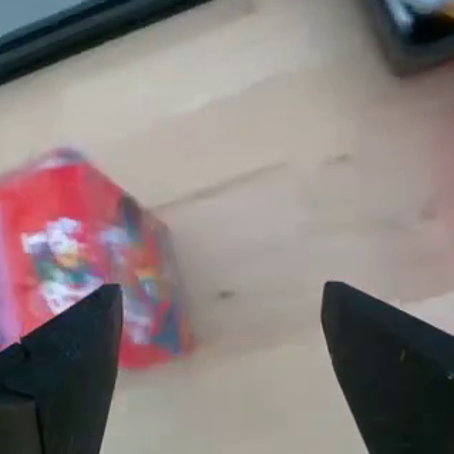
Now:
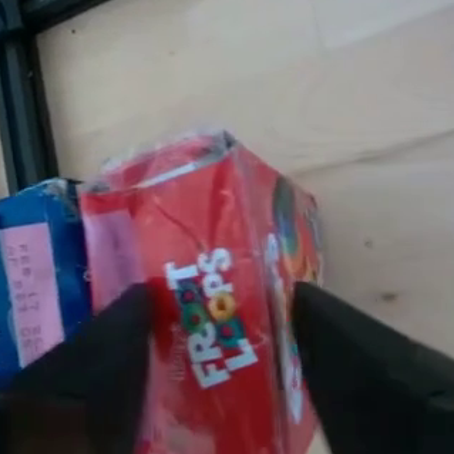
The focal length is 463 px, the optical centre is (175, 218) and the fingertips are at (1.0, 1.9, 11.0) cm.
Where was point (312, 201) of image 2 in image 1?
[164, 227]
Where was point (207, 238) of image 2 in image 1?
[59, 212]
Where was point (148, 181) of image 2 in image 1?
[23, 174]
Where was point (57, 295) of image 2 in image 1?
out of view
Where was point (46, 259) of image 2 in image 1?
out of view
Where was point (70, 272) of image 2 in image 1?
out of view
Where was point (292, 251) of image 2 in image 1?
[137, 245]
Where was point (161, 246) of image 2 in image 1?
[29, 221]
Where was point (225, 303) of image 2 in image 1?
[71, 253]
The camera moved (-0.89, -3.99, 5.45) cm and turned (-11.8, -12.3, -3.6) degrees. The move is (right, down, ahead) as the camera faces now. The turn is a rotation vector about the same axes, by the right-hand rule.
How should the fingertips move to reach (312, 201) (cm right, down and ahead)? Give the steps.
Match in image 1: (164, 227)
Lens distortion: small
Without the rotation = (164, 227) rotated by (11.8, 12.3, 3.6) degrees = (268, 132)
Parallax in y = 132 - 201 = -69 px
Pixels from centre = 132 - 218 = -86 px
Depth = (focal length * move down - pixels from centre * move ahead) / parallax = (463 * (-3.99) - (-86) * 5.45) / (-69) = (-1847.37 - (-468.7)) / (-69) = -1378.67 / (-69) = 20.0 cm
Right of the camera = (x - centre x) * depth / focal length = (312 - 175) * 20.0 / 463 = 5.9 cm
Down from the camera = (y - centre y) * depth / focal length = (201 - 218) * 20.0 / 463 = -0.7 cm
Offset = (right, down, depth) - fingertips = (5.9, -0.7, 20.0) - (1.0, 1.9, 11.0) = (4.9, -2.6, 9.0) cm
If I closed now, would that point be between the fingertips? no
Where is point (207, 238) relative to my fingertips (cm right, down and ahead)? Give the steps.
Match in image 1: (59, 212)
Lens distortion: small
Without the rotation = (59, 212) rotated by (11.8, 12.3, 3.6) degrees = (163, 112)
Parallax in y = 112 - 238 = -126 px
Pixels from centre = 112 - 218 = -106 px
Depth = (focal length * move down - pixels from centre * move ahead) / parallax = (463 * (-3.99) - (-106) * 5.45) / (-126) = (-1847.37 - (-577.7)) / (-126) = -1269.67 / (-126) = 10.1 cm
Right of the camera = (x - centre x) * depth / focal length = (207 - 175) * 10.1 / 463 = 0.7 cm
Down from the camera = (y - centre y) * depth / focal length = (238 - 218) * 10.1 / 463 = 0.4 cm
Offset = (right, down, depth) - fingertips = (0.7, 0.4, 10.1) - (1.0, 1.9, 11.0) = (-0.3, -1.5, -0.9) cm
If I closed now, would that point be between the fingertips? maybe
